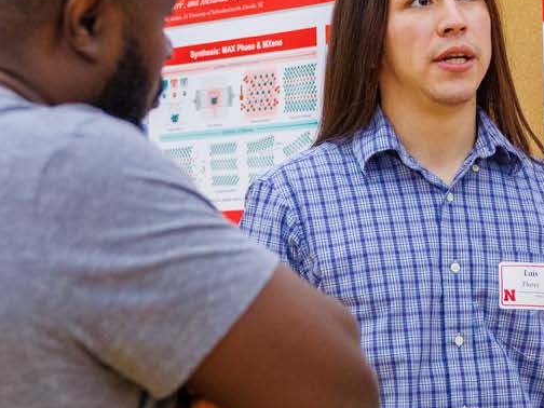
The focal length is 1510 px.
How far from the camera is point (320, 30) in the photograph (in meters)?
3.04

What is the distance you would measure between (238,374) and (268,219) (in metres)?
1.18

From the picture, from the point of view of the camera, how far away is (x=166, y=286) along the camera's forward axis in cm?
109

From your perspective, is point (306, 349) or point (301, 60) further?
point (301, 60)

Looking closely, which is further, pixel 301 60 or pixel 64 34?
pixel 301 60

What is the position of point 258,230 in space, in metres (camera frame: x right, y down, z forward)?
(-0.02, 0.04, 2.29)

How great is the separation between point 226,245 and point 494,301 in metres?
1.19

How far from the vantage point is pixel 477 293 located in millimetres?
2236

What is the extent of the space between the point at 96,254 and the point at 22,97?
6.9 inches

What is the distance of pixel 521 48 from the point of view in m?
2.77

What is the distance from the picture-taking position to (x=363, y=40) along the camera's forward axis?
2.38 m

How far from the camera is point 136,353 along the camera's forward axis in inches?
43.1

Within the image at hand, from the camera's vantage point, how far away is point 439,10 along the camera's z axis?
2.31 metres

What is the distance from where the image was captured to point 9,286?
3.53 ft

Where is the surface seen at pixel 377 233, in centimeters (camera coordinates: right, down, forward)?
(16, 4, 225)

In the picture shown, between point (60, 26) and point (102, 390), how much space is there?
29cm

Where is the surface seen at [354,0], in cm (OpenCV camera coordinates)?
(13, -32, 239)

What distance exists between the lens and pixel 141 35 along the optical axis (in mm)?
1232

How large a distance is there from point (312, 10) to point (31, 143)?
2.01 m

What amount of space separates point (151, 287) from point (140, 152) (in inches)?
4.2
